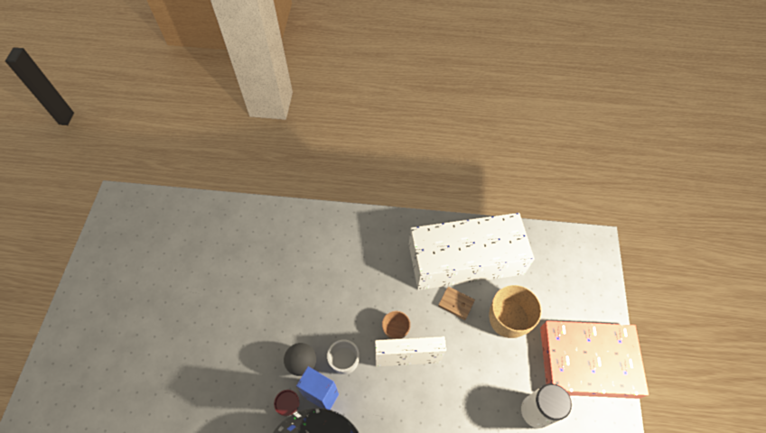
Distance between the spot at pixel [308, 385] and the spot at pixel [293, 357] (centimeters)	10.3
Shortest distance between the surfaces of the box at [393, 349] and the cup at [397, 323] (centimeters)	1.8
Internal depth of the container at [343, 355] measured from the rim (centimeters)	4.3
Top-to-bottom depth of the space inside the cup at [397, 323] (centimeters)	3.8
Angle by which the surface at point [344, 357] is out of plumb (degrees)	90
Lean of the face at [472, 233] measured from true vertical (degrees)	90
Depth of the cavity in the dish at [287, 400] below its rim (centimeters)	1.0
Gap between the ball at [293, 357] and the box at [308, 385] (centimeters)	1.4
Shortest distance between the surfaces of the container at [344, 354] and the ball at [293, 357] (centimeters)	2.5
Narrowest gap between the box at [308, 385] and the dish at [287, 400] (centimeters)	1.0
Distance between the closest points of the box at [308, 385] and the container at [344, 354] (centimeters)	3.2
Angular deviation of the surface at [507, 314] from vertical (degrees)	90
